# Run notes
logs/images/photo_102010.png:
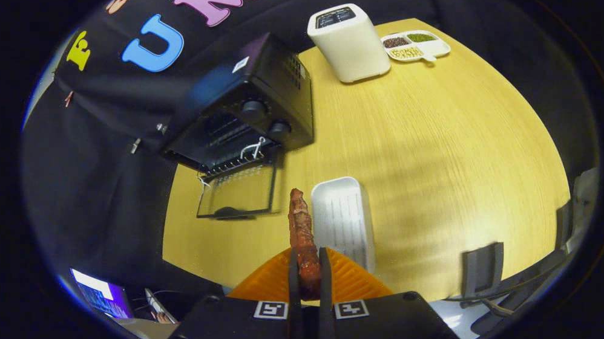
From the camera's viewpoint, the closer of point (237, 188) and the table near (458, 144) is the table near (458, 144).
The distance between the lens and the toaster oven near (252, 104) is 263mm.
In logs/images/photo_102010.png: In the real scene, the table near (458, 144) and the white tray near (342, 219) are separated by 215mm, point to point.
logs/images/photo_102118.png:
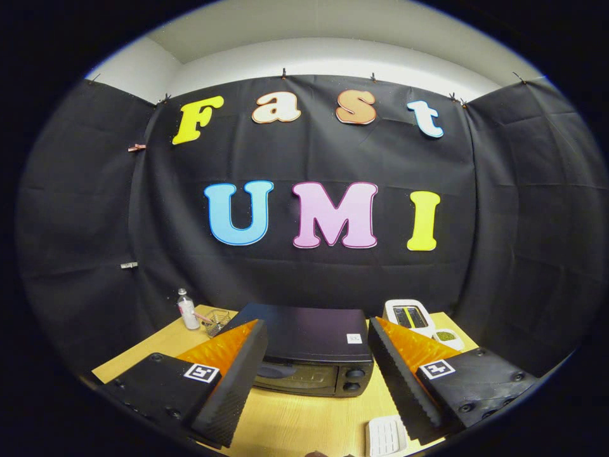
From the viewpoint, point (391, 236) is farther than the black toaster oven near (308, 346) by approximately 509mm.
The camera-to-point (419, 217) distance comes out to 840mm.
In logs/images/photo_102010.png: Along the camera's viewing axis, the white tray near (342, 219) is 250mm out.
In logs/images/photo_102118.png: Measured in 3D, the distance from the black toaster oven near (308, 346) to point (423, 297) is 784mm.
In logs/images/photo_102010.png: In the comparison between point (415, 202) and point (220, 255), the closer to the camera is point (415, 202).
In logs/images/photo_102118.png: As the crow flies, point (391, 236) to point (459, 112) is 1021mm.
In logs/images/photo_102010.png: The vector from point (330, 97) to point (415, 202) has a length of 303mm.
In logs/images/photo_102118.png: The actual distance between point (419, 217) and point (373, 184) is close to 274mm.
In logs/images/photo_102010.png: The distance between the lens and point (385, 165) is 283mm.
